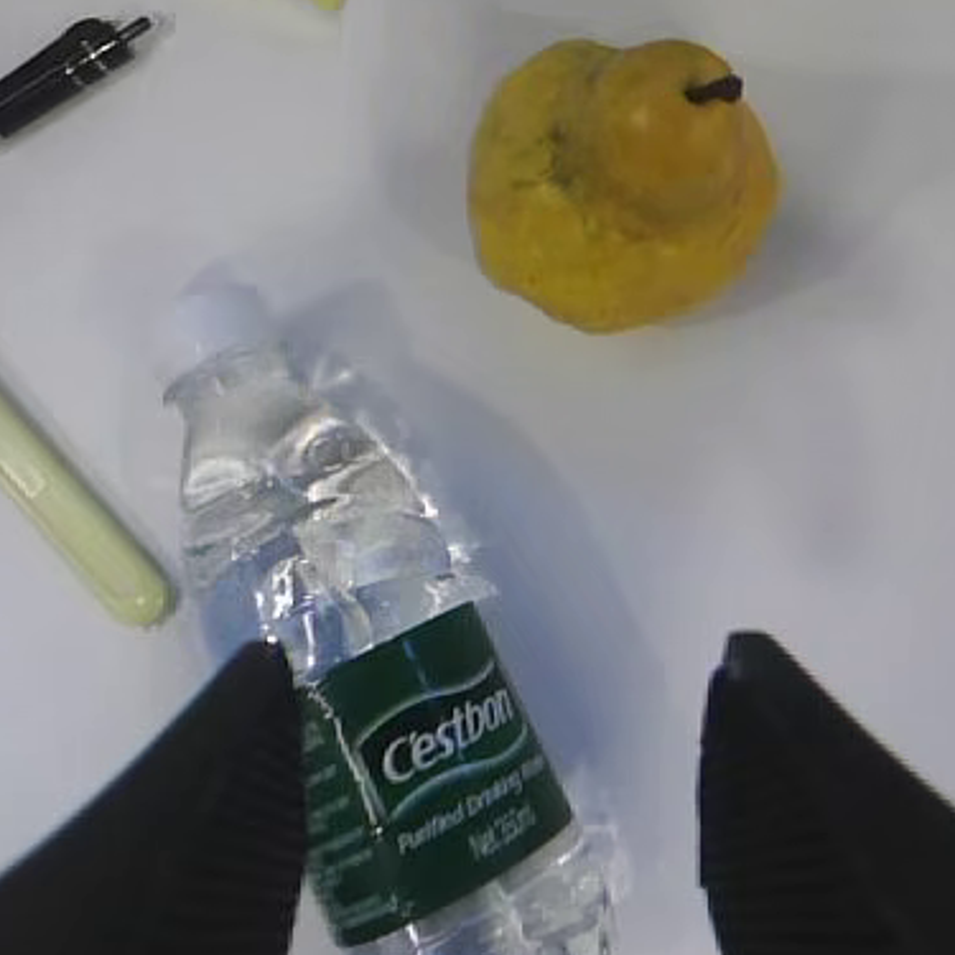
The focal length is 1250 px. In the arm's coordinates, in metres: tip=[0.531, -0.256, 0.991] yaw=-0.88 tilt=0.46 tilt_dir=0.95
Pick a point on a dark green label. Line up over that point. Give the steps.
Dark green label: pixel (436, 795)
Going straight down, the gripper lands at: (578, 520)
Offset right in the image ~ -0.028 m
Offset up in the image ~ -0.052 m
Image right, in the arm's axes = (cos(yaw), sin(yaw)) = (cos(-0.88), sin(-0.88)) = (0.637, -0.771)
Image up, in the arm's axes = (-sin(yaw), cos(yaw)) = (0.771, 0.637)
Move = offset right * image right + offset up * image up = -0.028 * (0.637, -0.771) + (-0.052) * (0.771, 0.637) = (-0.058, -0.012) m
Goal = tip + move = (0.531, -0.256) + (-0.058, -0.012) = (0.473, -0.268) m
Distance to move = sqrt((-0.058)**2 + (-0.012)**2) = 0.059 m
Already lined up (within 0.02 m)? 0.059 >= 0.02, so no
